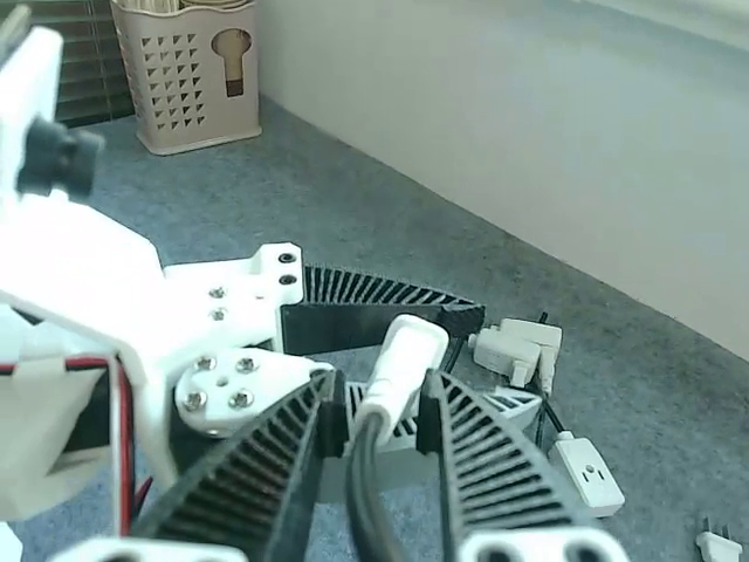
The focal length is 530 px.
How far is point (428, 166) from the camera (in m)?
0.649
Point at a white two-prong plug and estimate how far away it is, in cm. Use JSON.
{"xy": [398, 351], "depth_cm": 14.2}
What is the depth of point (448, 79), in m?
0.585
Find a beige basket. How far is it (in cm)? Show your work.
Position in the image: (193, 70)
Edges: (127, 78), (257, 71)
Apparent size = sqrt((257 - 127)**2 + (78 - 71)**2) = 130 px
True size ~ 15.1 cm
Distance = focal length * true size / apparent size = 530 * 15.1 / 130 = 61.6 cm
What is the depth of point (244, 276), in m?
0.160
